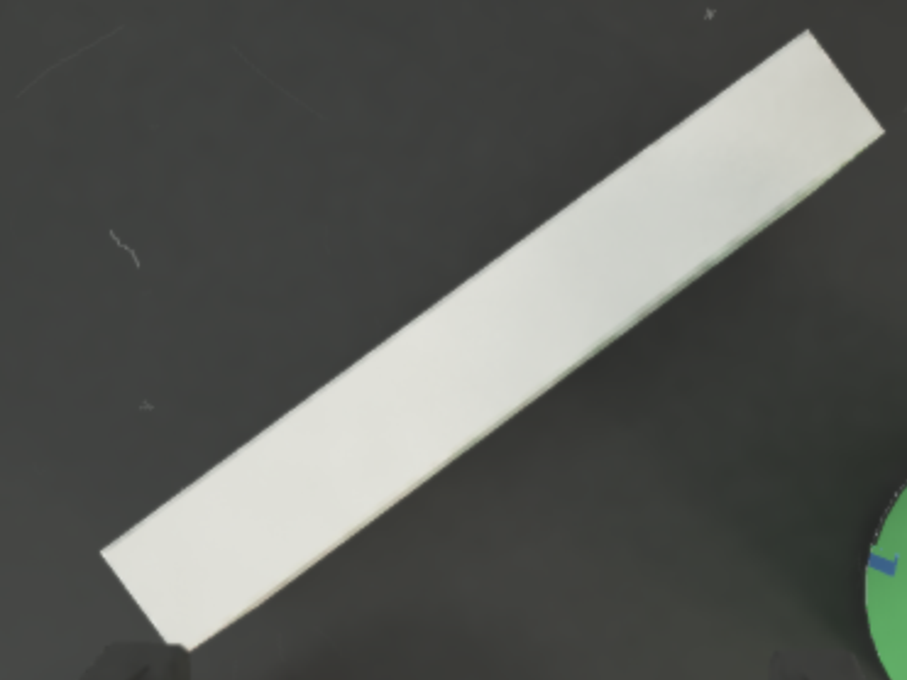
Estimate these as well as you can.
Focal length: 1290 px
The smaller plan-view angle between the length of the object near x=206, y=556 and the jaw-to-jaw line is 37 deg.
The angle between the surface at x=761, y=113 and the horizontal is 0 deg.
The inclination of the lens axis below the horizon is 85 deg.
